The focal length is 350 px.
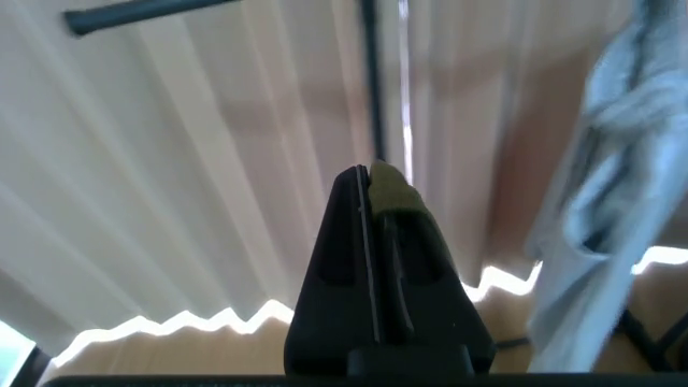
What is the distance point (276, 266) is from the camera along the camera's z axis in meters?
1.023

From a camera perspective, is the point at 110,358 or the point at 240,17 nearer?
the point at 240,17

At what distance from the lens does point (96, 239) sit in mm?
914

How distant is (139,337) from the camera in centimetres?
128.8

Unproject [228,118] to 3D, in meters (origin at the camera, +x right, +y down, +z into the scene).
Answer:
(-0.222, -0.151, 0.703)

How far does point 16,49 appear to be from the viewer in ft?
1.963

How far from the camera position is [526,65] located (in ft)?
2.168

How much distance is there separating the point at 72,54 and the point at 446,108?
692mm

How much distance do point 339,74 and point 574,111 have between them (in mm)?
506

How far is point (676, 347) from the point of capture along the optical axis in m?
1.011

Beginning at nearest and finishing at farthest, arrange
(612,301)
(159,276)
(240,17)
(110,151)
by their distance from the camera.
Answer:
(612,301) < (240,17) < (110,151) < (159,276)

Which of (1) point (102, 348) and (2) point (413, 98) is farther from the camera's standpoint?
(1) point (102, 348)

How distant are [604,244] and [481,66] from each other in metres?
0.412

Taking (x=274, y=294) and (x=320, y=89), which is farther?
(x=274, y=294)

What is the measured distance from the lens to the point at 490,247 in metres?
1.042

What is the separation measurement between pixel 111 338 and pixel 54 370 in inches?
8.90

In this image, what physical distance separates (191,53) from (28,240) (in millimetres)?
727

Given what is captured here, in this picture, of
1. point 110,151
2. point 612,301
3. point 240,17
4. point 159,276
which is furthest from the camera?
point 159,276

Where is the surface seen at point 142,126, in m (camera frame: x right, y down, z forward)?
(-0.396, -0.136, 0.704)

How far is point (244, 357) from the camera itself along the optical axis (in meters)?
1.184

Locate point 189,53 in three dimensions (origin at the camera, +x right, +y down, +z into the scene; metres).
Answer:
(-0.263, -0.247, 0.614)

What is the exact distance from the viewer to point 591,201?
374 millimetres

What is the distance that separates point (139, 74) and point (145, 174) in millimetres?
236
